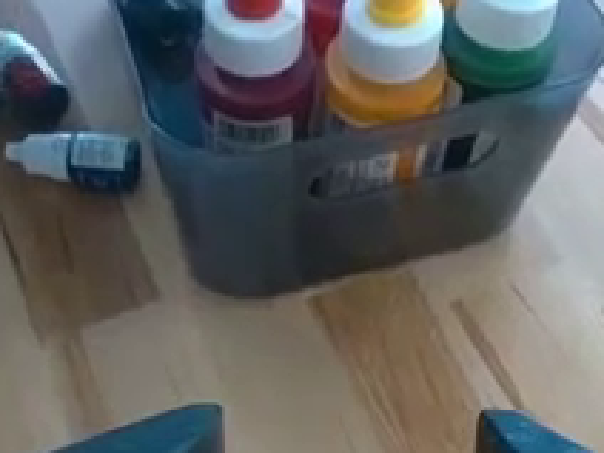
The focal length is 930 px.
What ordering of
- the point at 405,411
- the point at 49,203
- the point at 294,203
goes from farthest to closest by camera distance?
the point at 49,203
the point at 405,411
the point at 294,203

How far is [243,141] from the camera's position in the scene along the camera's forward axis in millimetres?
259

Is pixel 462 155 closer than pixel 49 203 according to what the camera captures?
Yes

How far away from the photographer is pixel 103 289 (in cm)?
31.3

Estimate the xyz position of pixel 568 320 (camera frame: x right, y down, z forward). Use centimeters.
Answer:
(8.9, 3.2, 31.1)

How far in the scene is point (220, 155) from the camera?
0.244m

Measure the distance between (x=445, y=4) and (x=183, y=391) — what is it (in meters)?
0.140

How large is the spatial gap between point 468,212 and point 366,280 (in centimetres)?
4.4

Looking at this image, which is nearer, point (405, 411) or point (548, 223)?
point (405, 411)

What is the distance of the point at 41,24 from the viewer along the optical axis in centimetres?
39.1

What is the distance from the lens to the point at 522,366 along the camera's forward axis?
0.300 metres

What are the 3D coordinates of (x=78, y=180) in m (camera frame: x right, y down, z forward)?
(-0.081, -0.016, 0.333)

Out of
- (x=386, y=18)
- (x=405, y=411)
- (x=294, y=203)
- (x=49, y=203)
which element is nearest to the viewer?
(x=386, y=18)

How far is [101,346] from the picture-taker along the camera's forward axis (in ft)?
0.980

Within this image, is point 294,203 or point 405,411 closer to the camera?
point 294,203

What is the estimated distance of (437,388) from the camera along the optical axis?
0.294 meters

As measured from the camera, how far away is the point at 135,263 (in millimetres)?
319

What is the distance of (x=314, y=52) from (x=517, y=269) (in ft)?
0.384

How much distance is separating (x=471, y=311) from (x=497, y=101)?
0.092 metres

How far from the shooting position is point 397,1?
23.3cm

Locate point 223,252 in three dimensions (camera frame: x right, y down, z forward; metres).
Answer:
(-0.025, 0.008, 0.287)

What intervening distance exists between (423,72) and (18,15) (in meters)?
0.220

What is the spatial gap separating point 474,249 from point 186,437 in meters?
0.246
